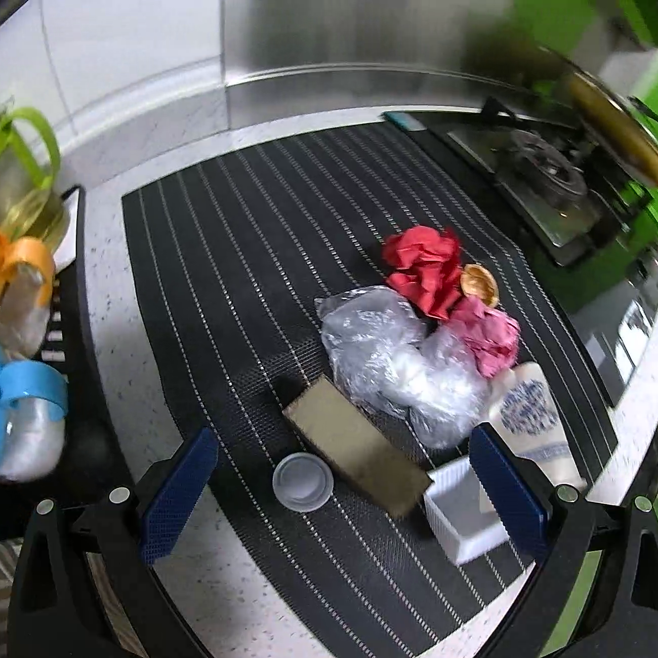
Left/right direction to push the brown box at (x=338, y=430) to the white tray at (x=465, y=531): right.
Along the image's vertical axis, the brown box at (x=338, y=430) is displaced from the white tray at (x=465, y=531) in this direction: up.
